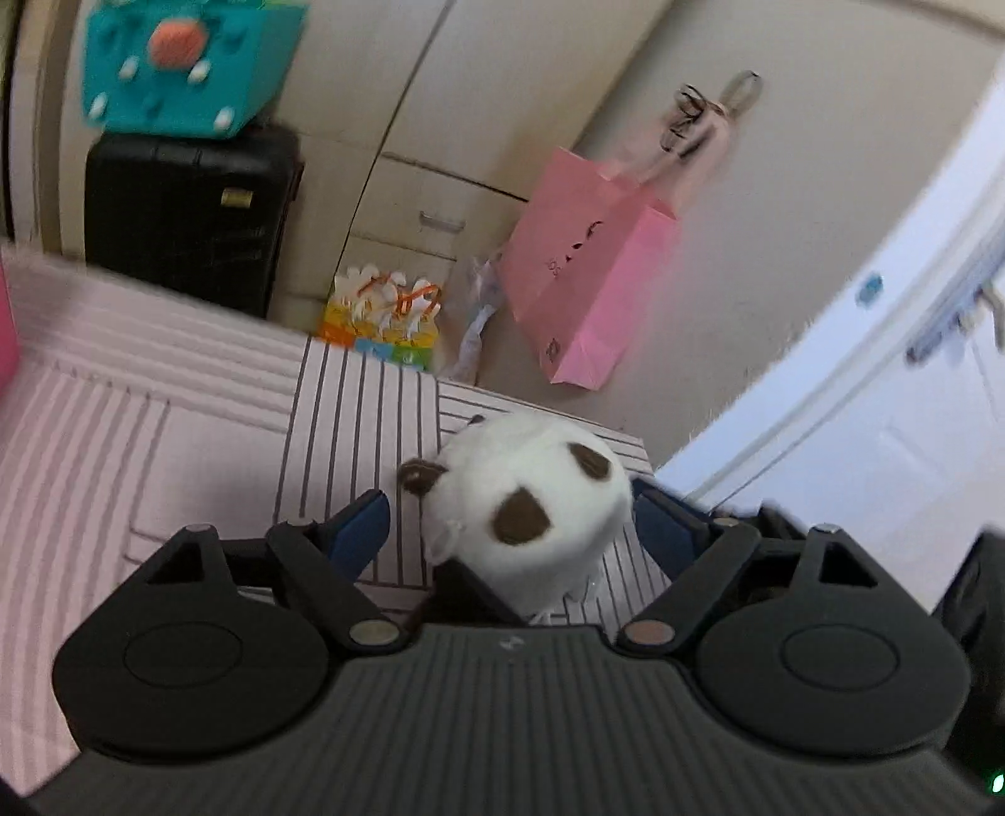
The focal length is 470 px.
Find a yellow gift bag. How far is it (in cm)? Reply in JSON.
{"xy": [383, 319], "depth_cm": 94.4}
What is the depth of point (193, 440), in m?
0.154
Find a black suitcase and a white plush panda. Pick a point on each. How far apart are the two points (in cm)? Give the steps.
Black suitcase: pixel (189, 213), depth ≈ 53.1 cm
White plush panda: pixel (534, 501), depth ≈ 14.4 cm
Difference across the image ≈ 55.5 cm
Depth difference = 53.1 - 14.4 = 38.7 cm
Straight-line distance = sqrt(difference across the image^2 + depth difference^2) = sqrt(55.5^2 + 38.7^2) = 67.7 cm
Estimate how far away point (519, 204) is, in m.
0.927
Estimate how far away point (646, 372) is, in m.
0.559
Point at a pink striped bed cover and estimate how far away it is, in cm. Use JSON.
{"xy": [156, 427], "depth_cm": 14.7}
